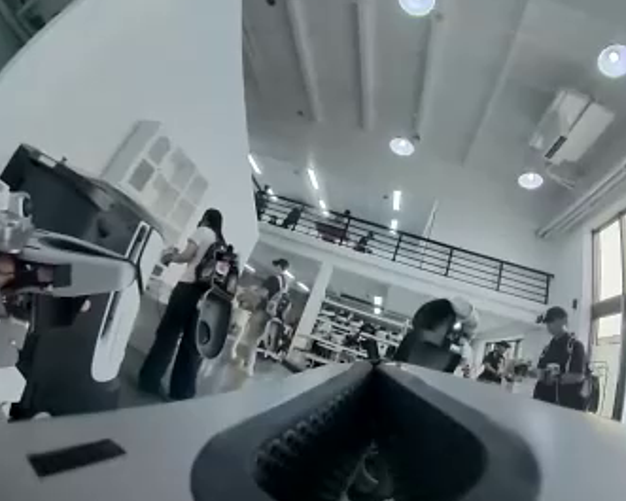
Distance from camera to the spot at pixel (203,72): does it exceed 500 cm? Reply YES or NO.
NO
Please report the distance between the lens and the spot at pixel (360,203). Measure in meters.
7.418 m
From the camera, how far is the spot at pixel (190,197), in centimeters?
304.4 cm
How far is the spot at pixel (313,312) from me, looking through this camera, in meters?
6.288 m
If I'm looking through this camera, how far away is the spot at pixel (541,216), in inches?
227.5 in
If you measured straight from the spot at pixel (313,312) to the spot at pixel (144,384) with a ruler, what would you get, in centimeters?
448.8 cm
